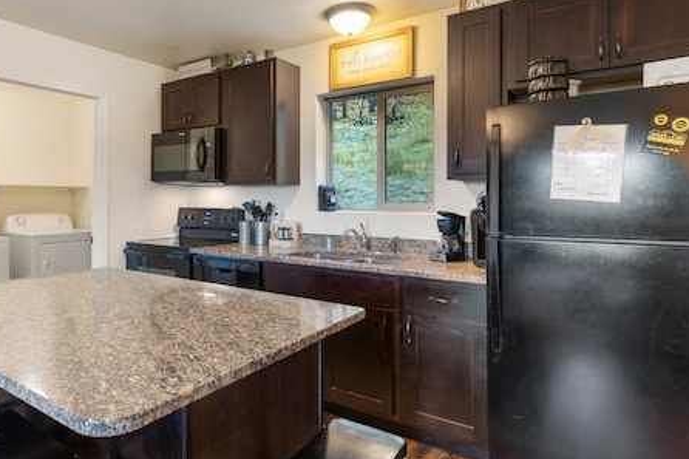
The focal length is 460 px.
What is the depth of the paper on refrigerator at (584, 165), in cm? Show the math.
Opposite edges: (588, 117), (588, 201)
Physical size ~ 30.6 cm
Size in pixels = 201 - 117 = 84 px
Depth = focal length * physical size / size in pixels = 460 * 30.6 / 84 = 167.6 cm
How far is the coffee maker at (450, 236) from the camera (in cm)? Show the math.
Opposite edges: (450, 211), (451, 261)
Physical size ~ 28.0 cm
Size in pixels = sqrt((451 - 450)**2 + (261 - 211)**2) = 50 px
Depth = focal length * physical size / size in pixels = 460 * 28.0 / 50 = 257.6 cm
